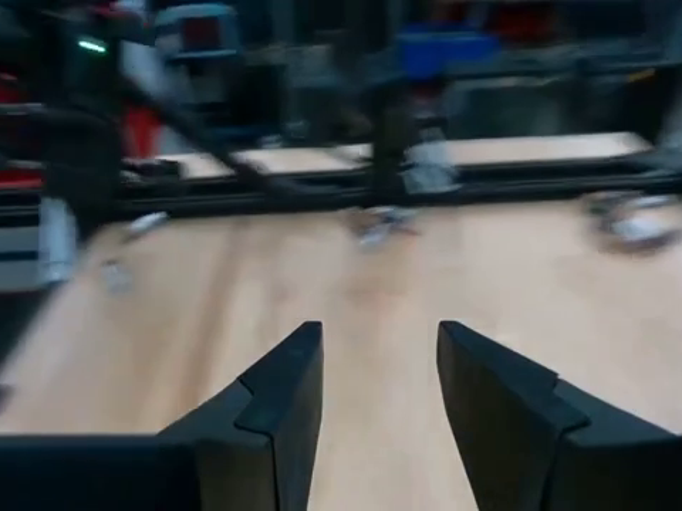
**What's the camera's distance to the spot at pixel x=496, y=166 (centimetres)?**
about 61.9 centimetres

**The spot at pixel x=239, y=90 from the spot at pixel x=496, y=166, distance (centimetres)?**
about 231.0 centimetres

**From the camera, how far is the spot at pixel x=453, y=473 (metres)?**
about 0.308 metres

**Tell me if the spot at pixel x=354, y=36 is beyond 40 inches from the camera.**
no

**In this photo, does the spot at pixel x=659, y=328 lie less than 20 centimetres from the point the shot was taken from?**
no

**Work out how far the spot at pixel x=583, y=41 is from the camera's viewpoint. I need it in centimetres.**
about 289.1 centimetres

